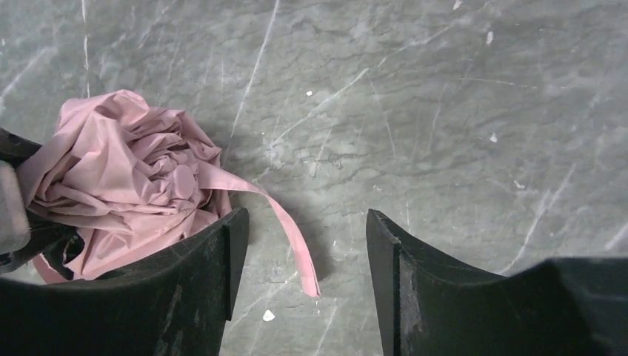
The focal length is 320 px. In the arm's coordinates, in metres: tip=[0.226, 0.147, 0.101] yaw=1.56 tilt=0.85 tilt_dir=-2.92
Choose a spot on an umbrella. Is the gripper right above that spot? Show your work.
Umbrella: pixel (126, 178)
Going straight down, the gripper lands at: (345, 194)
Gap right in the image ≈ -0.118 m
Gap up in the image ≈ 0.016 m
Image right, in the arm's axes = (cos(yaw), sin(yaw)) = (cos(1.56), sin(1.56)) = (0.011, 1.000)
Image up, in the arm's axes = (-sin(yaw), cos(yaw)) = (-1.000, 0.011)
Move = gap right · image right + gap up · image up = -0.118 · (0.011, 1.000) + 0.016 · (-1.000, 0.011) = (-0.017, -0.118) m
Goal = tip + move = (0.226, 0.147) + (-0.017, -0.118) = (0.209, 0.029) m
Distance to move = √((-0.017)² + (-0.118)²) = 0.119 m
Lined up (within 0.02 m)? 0.119 ≥ 0.02, so no
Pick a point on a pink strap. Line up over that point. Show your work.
Pink strap: pixel (292, 238)
Going straight down, the gripper lands at: (345, 194)
Gap right in the image ≈ -0.036 m
Gap up in the image ≈ -0.031 m
Image right, in the arm's axes = (cos(yaw), sin(yaw)) = (cos(1.56), sin(1.56)) = (0.011, 1.000)
Image up, in the arm's axes = (-sin(yaw), cos(yaw)) = (-1.000, 0.011)
Move = gap right · image right + gap up · image up = -0.036 · (0.011, 1.000) + (-0.031) · (-1.000, 0.011) = (0.031, -0.036) m
Goal = tip + move = (0.226, 0.147) + (0.031, -0.036) = (0.257, 0.111) m
Distance to move = √(0.031² + (-0.036)²) = 0.048 m
Lined up to begin with (within 0.02 m)? 0.048 ≥ 0.02, so no
